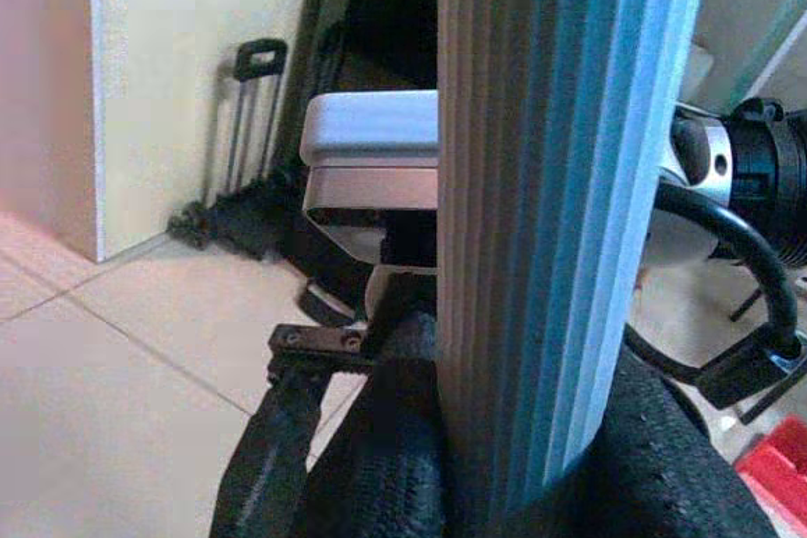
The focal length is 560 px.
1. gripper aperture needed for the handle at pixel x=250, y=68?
6.4 cm wide.
